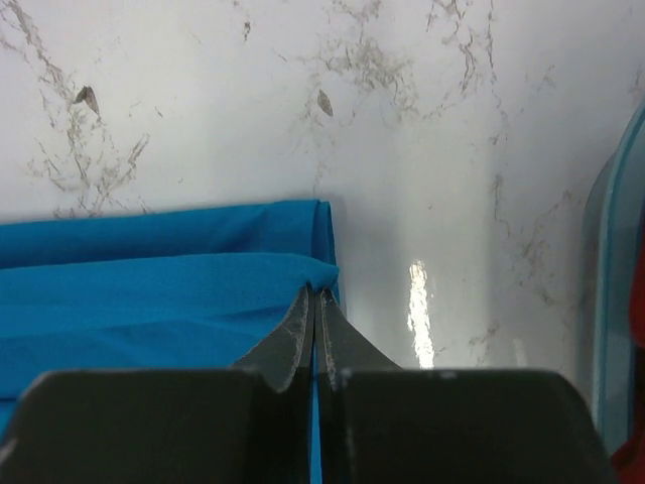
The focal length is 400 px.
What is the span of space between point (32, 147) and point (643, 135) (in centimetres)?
27.5

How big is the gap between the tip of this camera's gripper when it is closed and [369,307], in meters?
0.056

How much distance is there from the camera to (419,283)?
0.633 feet

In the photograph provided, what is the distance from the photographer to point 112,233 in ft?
0.688

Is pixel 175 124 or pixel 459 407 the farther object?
pixel 175 124

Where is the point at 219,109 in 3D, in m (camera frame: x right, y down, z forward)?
(-0.052, -0.069, 0.202)

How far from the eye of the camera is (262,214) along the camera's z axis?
7.71 inches

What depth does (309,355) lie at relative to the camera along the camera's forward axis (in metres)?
0.086

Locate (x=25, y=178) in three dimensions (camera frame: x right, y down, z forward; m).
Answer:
(-0.167, -0.036, 0.220)

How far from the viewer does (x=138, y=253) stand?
0.210m

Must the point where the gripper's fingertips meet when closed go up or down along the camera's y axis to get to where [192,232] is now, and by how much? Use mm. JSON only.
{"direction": "up", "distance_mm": 26}

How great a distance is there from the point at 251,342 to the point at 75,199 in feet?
0.416

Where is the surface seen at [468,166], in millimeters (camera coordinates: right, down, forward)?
(70, -36, 187)

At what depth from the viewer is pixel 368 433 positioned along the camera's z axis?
3.1cm

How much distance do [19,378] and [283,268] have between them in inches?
6.81

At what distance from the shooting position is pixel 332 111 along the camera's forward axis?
194mm

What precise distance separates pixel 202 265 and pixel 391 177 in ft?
0.334

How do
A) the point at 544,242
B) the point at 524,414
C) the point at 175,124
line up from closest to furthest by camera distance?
the point at 524,414
the point at 544,242
the point at 175,124

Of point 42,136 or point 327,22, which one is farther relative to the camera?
point 42,136

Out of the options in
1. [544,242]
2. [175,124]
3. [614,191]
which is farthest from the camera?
[175,124]

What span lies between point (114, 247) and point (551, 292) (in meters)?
0.223

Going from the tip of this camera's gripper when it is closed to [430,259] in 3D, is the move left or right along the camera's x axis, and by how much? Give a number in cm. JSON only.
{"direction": "right", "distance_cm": 5.5}

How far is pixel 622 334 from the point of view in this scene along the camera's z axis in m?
0.109

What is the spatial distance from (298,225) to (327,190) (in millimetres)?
23

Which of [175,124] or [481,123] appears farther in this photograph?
[175,124]

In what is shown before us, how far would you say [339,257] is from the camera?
0.198 metres

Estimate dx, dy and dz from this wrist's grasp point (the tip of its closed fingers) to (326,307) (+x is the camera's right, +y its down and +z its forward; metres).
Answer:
(0.004, -0.001, -0.027)
